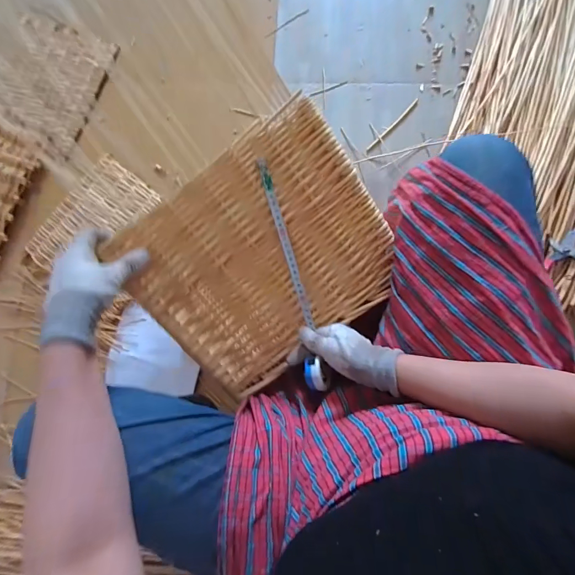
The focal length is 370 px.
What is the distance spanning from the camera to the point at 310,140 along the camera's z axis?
480 mm

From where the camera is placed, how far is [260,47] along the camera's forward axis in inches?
35.92

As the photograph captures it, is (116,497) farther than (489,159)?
No

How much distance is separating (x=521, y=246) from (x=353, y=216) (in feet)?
0.683

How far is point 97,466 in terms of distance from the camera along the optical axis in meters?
0.351

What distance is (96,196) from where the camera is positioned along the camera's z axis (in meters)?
0.916

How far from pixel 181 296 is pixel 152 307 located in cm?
4.3

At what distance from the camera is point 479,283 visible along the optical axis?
1.396 ft

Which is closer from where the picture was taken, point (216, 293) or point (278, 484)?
point (278, 484)

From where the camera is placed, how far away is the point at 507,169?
0.433m

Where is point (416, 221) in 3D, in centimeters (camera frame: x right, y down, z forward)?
(17.2, -8.9, 48.5)

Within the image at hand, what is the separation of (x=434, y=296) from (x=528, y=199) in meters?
0.162

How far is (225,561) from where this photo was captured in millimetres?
421

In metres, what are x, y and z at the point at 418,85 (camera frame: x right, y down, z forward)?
(0.318, -0.494, 0.876)

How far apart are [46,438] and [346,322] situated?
38.7 cm

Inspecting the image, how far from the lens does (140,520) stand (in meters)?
0.407

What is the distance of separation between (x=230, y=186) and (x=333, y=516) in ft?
1.249

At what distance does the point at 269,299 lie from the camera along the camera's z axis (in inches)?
21.23

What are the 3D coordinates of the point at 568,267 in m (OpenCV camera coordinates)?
(0.587, -0.043, 0.765)

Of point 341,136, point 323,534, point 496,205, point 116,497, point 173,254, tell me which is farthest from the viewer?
point 341,136

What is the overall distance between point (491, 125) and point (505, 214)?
0.526m

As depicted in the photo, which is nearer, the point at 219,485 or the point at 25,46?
the point at 219,485

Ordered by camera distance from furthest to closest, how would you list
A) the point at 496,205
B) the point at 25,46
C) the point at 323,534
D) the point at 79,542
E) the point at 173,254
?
the point at 25,46, the point at 173,254, the point at 496,205, the point at 79,542, the point at 323,534
